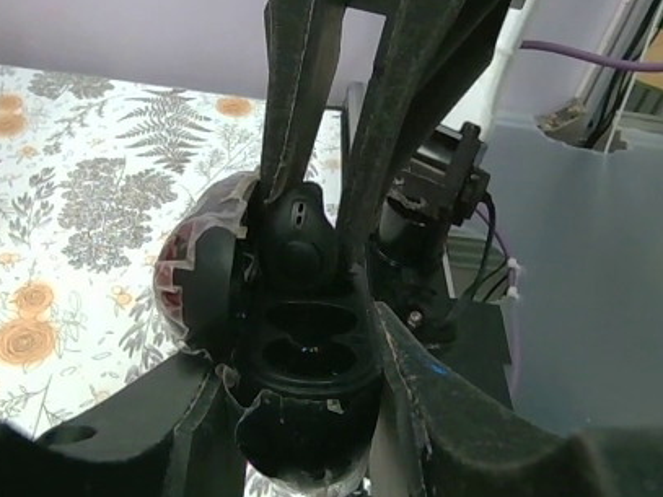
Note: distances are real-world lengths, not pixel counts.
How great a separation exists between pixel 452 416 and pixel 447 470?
2.7 cm

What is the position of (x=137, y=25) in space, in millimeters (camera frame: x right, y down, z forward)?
(-224, -258, 725)

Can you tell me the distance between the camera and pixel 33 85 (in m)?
0.69

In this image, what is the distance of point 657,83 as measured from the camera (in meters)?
0.92

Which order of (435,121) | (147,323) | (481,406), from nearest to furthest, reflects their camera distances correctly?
(481,406) → (435,121) → (147,323)

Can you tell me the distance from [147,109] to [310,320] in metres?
0.63

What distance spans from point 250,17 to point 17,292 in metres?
0.41

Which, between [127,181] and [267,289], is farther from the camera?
[127,181]

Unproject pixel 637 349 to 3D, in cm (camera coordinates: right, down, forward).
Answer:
(26.4, 8.7, 55.6)

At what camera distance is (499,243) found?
0.62m

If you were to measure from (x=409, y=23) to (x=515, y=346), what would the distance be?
17.97 inches

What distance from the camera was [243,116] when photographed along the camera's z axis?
0.71 meters

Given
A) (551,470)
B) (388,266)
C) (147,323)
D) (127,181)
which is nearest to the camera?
(551,470)

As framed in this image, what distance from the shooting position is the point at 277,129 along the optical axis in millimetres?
127

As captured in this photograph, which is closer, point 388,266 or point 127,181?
point 388,266

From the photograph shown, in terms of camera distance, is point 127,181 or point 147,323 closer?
point 147,323

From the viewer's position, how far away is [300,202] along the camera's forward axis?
125 millimetres

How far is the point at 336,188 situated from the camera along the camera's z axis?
0.65 metres

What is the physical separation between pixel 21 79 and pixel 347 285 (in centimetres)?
69.4

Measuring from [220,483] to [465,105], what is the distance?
414 mm

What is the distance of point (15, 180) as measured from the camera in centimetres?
57.7

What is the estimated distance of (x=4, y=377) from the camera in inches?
17.13

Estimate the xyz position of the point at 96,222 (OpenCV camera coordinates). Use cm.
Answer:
(-20.6, -2.3, 55.6)
